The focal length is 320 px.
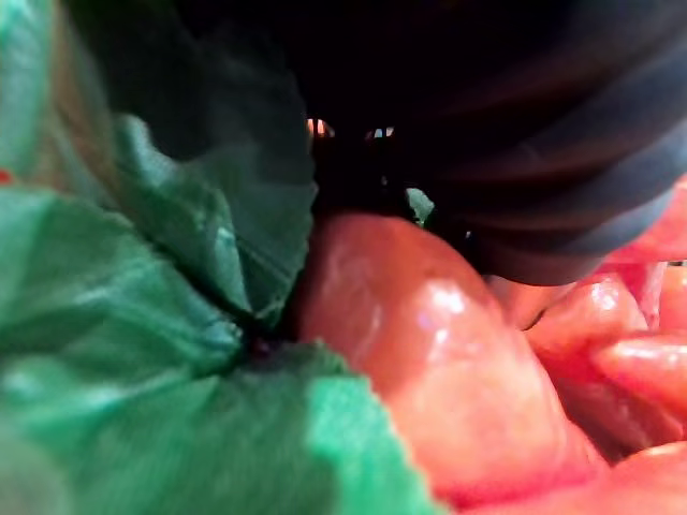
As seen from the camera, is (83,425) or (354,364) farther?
(83,425)

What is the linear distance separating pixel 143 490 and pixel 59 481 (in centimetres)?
1.7

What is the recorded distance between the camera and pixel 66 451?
0.073 metres

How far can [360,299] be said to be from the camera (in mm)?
59

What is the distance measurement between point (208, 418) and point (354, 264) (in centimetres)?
3.5

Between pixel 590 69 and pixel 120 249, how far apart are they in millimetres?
71

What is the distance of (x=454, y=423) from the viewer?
5.5cm

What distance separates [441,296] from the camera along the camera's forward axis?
0.062 metres

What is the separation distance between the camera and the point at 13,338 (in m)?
0.040

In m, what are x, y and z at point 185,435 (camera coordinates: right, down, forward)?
(-0.038, 0.038, 0.073)

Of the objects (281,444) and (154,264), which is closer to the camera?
(154,264)

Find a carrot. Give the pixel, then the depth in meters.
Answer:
(429, 355), 0.055 meters

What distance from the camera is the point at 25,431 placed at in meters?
0.070

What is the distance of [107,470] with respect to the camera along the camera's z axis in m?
0.075

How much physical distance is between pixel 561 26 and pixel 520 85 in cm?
1.1

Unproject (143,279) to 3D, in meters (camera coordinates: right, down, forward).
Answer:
(-0.027, 0.002, 0.042)

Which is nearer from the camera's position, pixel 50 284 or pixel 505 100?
pixel 50 284

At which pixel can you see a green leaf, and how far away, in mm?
(129, 355), 41 mm

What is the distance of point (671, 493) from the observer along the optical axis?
0.210ft
